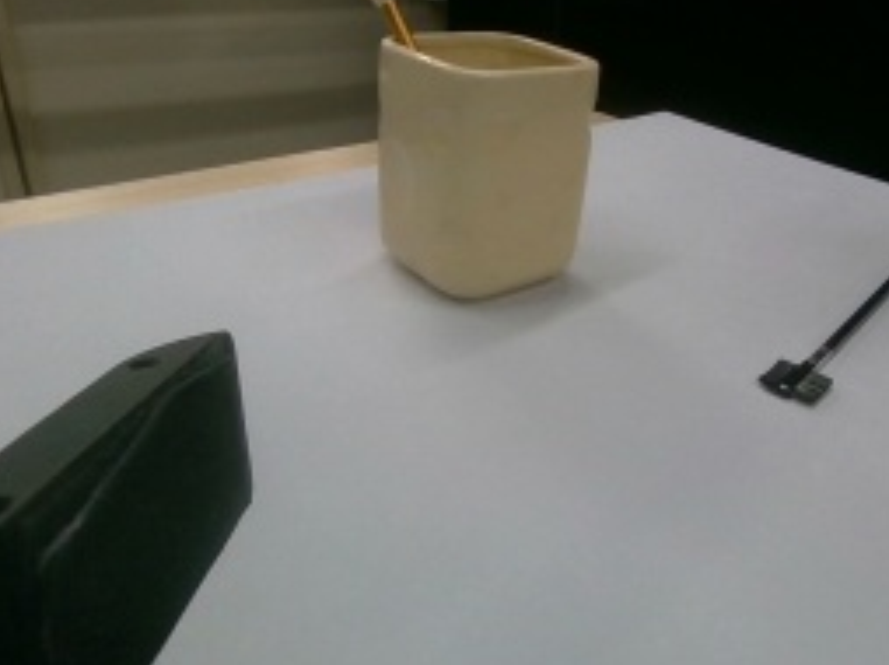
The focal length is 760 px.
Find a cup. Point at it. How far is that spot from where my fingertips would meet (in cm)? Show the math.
Where the fingertips would meet: pixel (597, 359), depth ≈ 11.4 cm
Cup: pixel (484, 155), depth ≈ 32.4 cm
Forward = object depth − fingertip depth = 32.4 − 11.4 = 21.0 cm
Right of the fingertips ≈ -3.0 cm
Down from the fingertips ≈ -7.3 cm
Straight-line distance = √(forward² + right² + down²) = √(21.0² + (-3.0)² + (-7.3)²) = 22.4 cm
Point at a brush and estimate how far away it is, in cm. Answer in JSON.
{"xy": [838, 341], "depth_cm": 36.2}
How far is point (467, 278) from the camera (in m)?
0.353
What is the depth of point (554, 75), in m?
0.327
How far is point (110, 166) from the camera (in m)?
1.455
